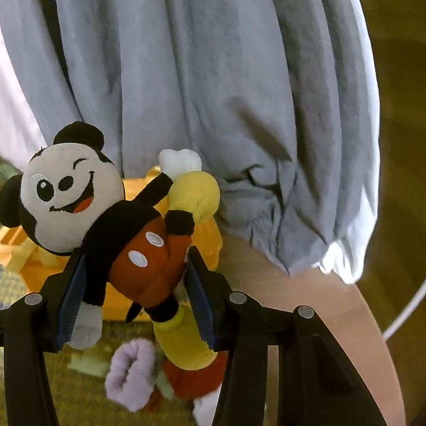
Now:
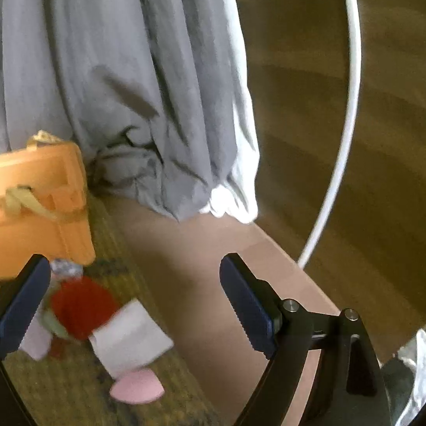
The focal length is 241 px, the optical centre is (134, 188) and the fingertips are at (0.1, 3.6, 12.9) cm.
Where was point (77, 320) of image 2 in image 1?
[188, 383]
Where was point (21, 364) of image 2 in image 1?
[113, 412]
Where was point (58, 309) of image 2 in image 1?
[172, 373]
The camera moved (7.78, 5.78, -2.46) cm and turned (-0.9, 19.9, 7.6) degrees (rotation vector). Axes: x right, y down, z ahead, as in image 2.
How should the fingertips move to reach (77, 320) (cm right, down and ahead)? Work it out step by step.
In image 1: (188, 383)
Lens distortion: too large to triangulate
Estimated depth ≈ 22.3 cm
Right of the camera ≈ -6.1 cm
Down from the camera ≈ 14.0 cm
From the fingertips = (right, down, depth) − fingertips = (-6.1, 14.0, 22.3) − (0.1, 3.6, 12.9) = (-6.2, 10.4, 9.4) cm
Between the fingers? no
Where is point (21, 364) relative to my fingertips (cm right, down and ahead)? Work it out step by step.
In image 1: (113, 412)
Lens distortion: too large to triangulate
Estimated depth ≈ 20.3 cm
Right of the camera ≈ -13.3 cm
Down from the camera ≈ 20.8 cm
From the fingertips = (right, down, depth) − fingertips = (-13.3, 20.8, 20.3) − (0.1, 3.6, 12.9) = (-13.4, 17.2, 7.4) cm
Between the fingers? no
